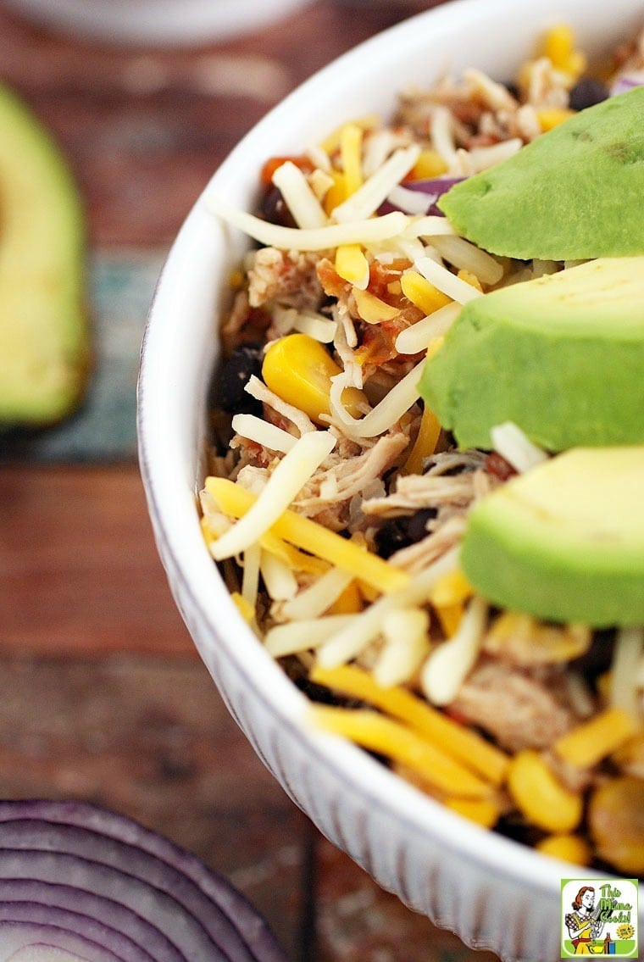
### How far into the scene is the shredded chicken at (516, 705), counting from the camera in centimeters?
15.7

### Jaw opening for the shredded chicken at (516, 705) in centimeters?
0.8

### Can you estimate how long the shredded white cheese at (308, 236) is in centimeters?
2.3

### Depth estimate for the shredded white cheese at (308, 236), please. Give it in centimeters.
19.1

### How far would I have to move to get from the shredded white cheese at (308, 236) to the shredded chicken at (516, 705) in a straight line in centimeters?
6.5

